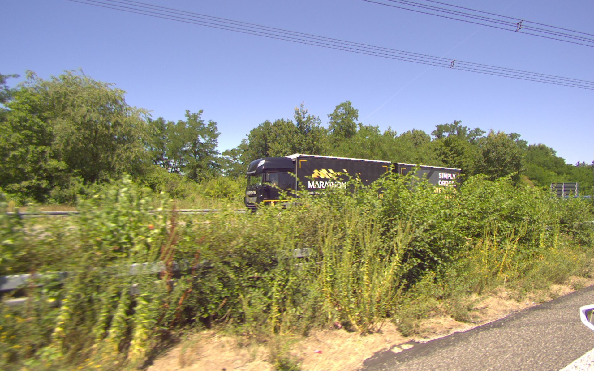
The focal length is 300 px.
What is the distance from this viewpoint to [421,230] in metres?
3.93

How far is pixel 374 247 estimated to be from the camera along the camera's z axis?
133 inches

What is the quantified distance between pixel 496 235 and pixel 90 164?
30.8m

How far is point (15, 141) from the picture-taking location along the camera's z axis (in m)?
21.6

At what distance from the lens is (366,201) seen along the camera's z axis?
4454mm

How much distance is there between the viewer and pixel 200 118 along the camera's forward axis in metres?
39.7

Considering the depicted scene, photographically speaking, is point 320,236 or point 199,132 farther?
point 199,132

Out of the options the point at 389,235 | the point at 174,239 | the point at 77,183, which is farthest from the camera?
the point at 77,183

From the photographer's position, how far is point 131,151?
2675 cm

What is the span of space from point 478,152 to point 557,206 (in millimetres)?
50699

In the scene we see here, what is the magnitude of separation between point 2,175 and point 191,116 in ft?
66.1

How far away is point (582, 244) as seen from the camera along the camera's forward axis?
6.74 meters

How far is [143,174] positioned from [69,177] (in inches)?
204

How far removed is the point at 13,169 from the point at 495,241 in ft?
109

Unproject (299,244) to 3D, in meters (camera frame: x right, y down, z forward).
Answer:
(0.00, 0.62, 3.42)

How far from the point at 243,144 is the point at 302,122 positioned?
29.7m

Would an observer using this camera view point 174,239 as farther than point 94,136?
No

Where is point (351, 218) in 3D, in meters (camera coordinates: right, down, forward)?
(0.70, 0.40, 4.05)

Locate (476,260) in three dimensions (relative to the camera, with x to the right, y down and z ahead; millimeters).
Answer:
(2881, 1131, 4948)

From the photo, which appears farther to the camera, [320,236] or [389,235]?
[389,235]

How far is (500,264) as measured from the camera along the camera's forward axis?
494 centimetres

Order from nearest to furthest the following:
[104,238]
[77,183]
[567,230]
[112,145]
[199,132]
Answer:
[104,238], [567,230], [77,183], [112,145], [199,132]

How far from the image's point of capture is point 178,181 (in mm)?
27048
